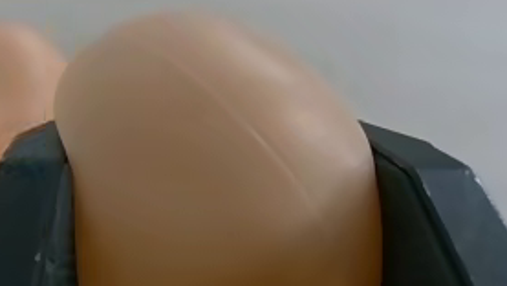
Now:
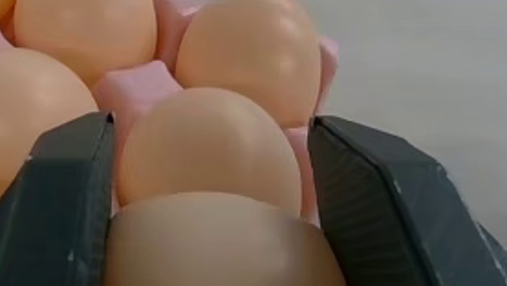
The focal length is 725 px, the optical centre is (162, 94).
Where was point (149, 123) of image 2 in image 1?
hidden
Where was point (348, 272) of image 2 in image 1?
on the gripper
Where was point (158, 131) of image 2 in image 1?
hidden
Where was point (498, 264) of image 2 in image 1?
on the gripper
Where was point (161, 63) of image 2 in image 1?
hidden
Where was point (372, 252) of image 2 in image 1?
on the gripper
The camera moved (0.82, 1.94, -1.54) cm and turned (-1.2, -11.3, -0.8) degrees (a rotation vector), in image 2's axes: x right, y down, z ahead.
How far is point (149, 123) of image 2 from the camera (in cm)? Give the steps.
In image 1: hidden, so can't triangulate
Estimated depth ~ 13.3 cm
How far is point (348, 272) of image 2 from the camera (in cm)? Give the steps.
In image 1: it moves with the camera, so can't triangulate
Estimated depth ~ 7.9 cm
